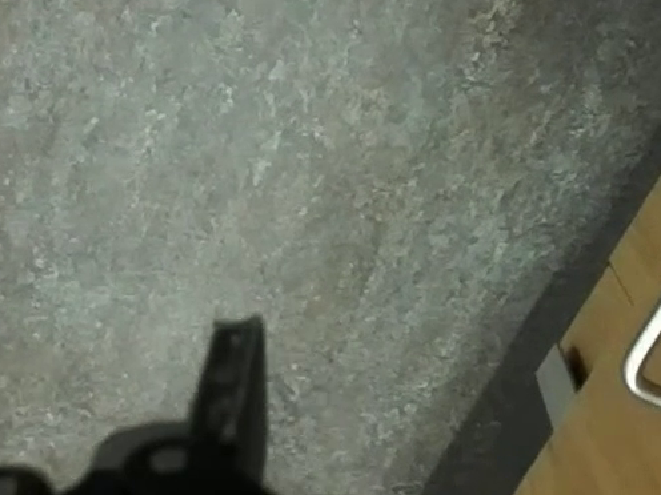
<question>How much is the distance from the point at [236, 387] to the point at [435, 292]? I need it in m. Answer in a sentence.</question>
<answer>It comes to 1.045 meters.</answer>
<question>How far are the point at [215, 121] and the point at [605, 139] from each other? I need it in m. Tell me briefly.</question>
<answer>roughly 0.435 meters</answer>
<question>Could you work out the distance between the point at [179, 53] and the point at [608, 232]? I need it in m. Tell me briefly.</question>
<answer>Looks like 0.528 meters.</answer>
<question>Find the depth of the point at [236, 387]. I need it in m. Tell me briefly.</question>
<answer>Looks like 0.136 meters.</answer>
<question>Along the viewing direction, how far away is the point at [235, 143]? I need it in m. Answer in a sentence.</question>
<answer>It's 1.098 meters away.</answer>
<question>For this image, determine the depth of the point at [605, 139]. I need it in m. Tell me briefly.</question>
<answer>Maybe 1.086 meters.</answer>
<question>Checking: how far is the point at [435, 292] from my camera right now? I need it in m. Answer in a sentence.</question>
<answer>The point at [435, 292] sits about 1.171 meters away.</answer>
